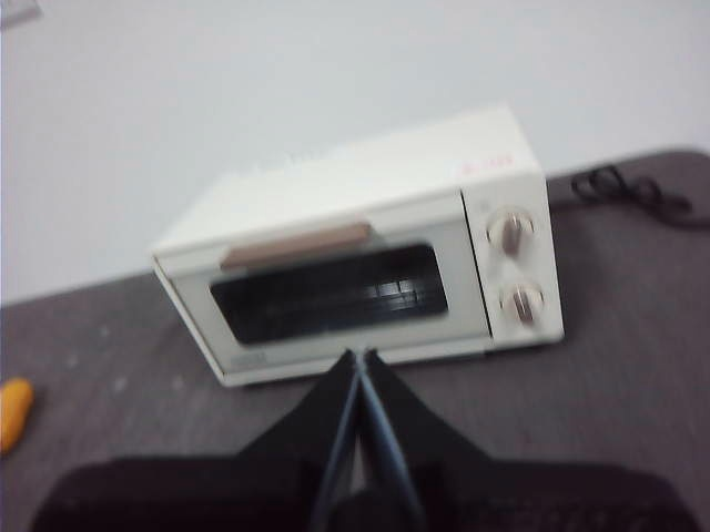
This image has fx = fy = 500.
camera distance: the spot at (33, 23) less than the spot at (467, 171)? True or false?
false
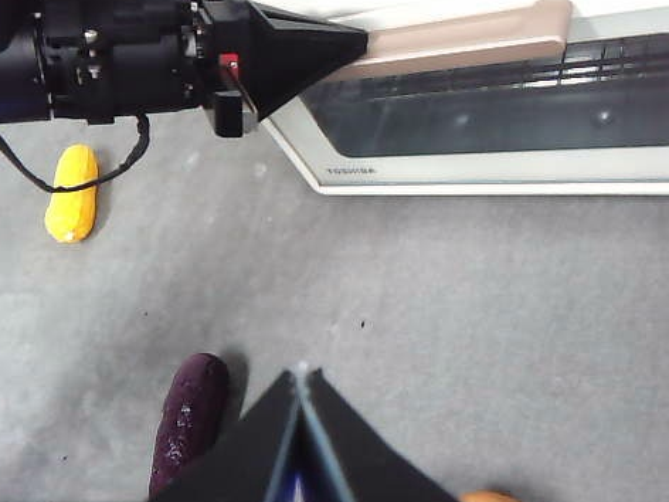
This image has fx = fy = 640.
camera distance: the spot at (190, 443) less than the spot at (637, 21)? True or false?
false
